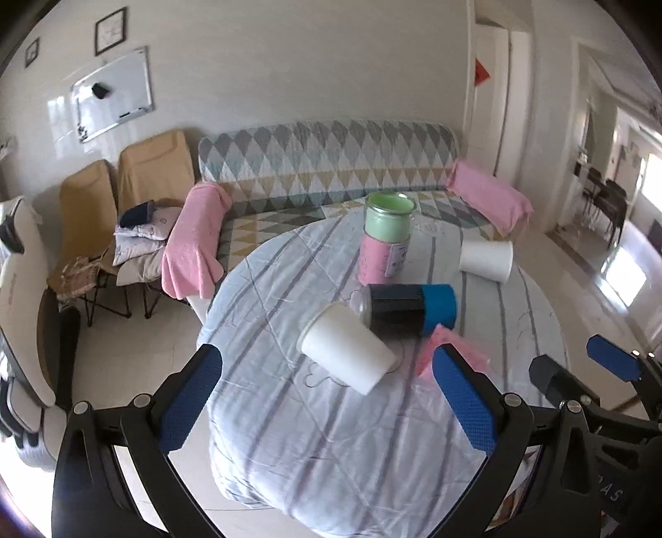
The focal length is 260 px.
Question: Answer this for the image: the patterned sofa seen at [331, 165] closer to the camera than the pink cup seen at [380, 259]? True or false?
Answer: False.

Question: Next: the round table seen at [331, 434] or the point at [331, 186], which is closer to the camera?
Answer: The round table seen at [331, 434].

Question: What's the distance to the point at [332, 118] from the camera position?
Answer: About 1.305 m from the camera.

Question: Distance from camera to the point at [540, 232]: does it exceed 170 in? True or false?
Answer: False.

